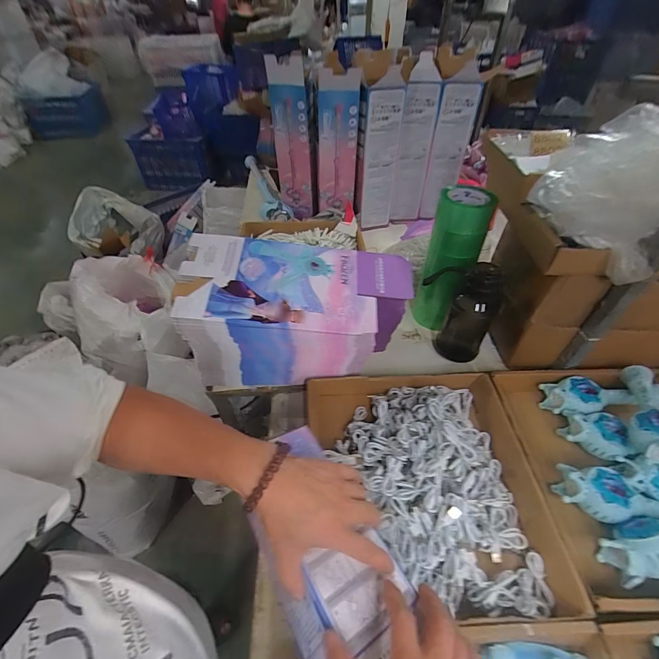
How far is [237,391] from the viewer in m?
0.740

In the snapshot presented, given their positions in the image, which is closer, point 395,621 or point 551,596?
point 395,621

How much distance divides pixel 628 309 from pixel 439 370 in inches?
14.34

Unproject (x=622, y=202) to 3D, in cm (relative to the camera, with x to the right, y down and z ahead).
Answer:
(40.8, -17.6, 47.7)

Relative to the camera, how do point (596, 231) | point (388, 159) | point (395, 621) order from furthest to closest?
point (388, 159) → point (596, 231) → point (395, 621)

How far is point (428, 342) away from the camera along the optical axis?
2.731ft

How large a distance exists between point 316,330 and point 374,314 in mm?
108

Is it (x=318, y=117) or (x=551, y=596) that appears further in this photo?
(x=318, y=117)

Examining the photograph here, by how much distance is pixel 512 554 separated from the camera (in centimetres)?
52.1

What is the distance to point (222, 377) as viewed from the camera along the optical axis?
70.5cm

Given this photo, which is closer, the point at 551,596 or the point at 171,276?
the point at 551,596

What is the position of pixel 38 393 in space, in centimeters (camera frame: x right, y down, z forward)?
(-23.9, 5.2, 28.1)

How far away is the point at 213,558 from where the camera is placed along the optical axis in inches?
43.89

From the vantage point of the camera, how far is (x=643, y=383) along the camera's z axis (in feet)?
2.144

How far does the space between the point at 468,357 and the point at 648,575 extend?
1.387 ft

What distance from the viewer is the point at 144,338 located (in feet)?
3.410

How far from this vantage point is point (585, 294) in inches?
24.40

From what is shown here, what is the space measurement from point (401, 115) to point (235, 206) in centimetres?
76.9

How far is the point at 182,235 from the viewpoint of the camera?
1.743 metres

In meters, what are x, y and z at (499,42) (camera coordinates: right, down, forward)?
(0.696, -1.176, 1.403)

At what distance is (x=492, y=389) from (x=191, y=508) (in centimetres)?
110.2

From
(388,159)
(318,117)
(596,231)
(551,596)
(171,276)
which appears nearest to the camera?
(551,596)

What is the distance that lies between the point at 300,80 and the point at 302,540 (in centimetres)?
108.8
